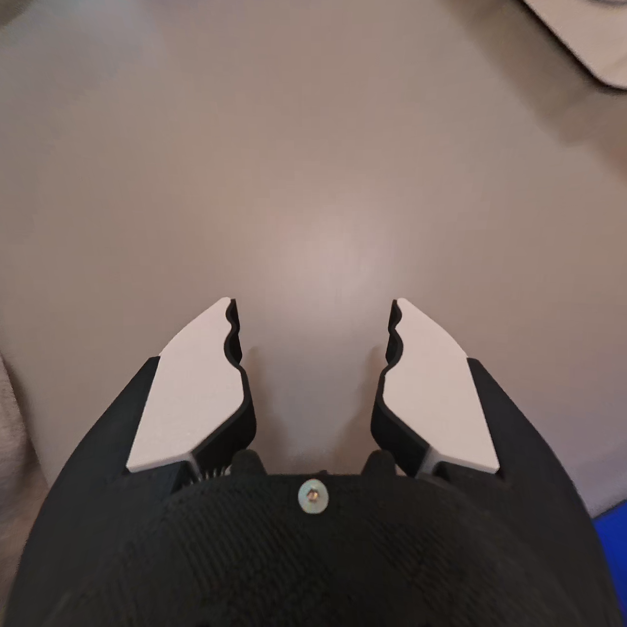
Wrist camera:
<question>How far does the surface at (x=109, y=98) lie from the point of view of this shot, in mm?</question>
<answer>251 millimeters.</answer>
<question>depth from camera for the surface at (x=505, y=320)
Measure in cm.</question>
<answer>19.5 centimeters.</answer>
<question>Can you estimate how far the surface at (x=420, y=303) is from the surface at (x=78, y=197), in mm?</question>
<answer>307 millimeters.</answer>
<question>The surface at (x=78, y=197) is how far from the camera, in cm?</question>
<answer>23.3 centimeters.</answer>
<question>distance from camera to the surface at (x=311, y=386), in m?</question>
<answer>0.194 meters.</answer>
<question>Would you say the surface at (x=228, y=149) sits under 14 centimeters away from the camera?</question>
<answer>Nope.</answer>
